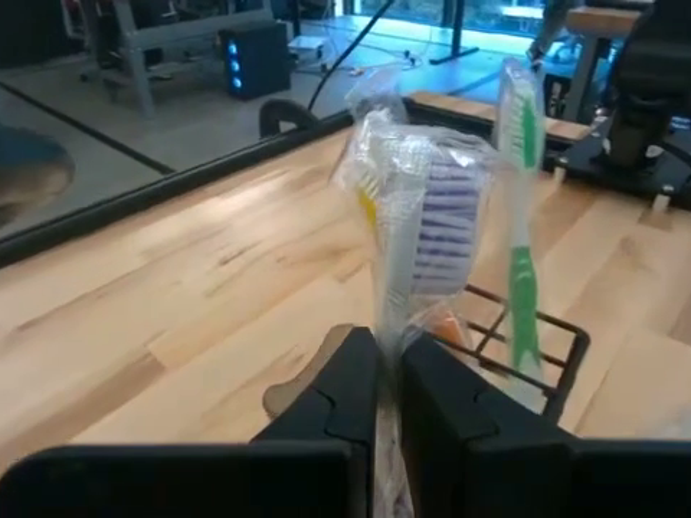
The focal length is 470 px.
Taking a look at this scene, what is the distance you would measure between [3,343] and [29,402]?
71 mm

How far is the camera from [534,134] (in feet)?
0.52

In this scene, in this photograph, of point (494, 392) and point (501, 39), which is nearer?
point (494, 392)

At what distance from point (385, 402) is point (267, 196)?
449 millimetres

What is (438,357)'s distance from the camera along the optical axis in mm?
87

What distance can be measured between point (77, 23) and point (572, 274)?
4.75m

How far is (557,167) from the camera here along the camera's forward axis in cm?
54.2

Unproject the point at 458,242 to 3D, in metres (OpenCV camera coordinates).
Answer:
(0.023, -0.003, 0.095)

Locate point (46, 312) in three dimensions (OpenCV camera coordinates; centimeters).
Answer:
(-23.7, 4.3, 36.5)

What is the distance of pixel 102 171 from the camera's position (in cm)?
263.5

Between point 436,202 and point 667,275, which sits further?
point 667,275

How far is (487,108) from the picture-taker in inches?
29.56

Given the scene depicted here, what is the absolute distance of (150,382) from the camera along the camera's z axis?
0.31m

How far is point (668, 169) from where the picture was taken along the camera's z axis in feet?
1.64

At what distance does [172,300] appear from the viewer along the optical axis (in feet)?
1.24

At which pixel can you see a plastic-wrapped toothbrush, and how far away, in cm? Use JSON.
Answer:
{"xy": [425, 216], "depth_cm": 9.3}

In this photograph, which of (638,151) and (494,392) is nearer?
(494,392)

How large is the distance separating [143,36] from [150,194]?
335.1cm
